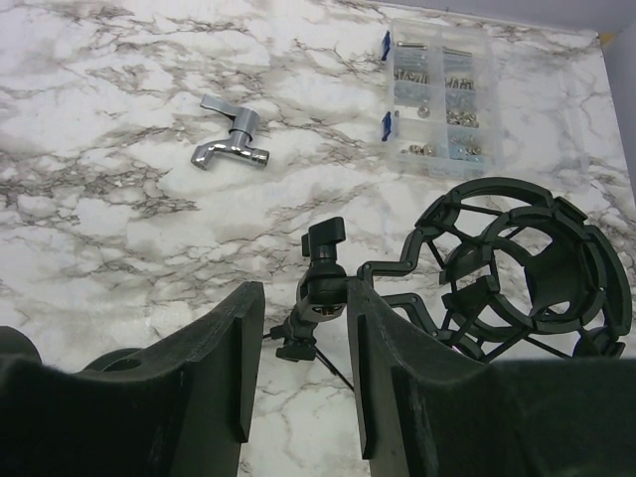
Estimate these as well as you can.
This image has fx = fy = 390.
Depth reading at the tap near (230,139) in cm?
About 43.6 centimeters from the camera.

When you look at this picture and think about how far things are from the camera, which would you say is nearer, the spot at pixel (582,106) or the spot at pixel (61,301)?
That would be the spot at pixel (61,301).

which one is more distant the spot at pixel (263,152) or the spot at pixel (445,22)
I'd go with the spot at pixel (445,22).

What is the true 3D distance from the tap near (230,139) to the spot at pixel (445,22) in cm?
~36.7 centimeters

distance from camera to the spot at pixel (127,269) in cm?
About 39.9 centimeters.

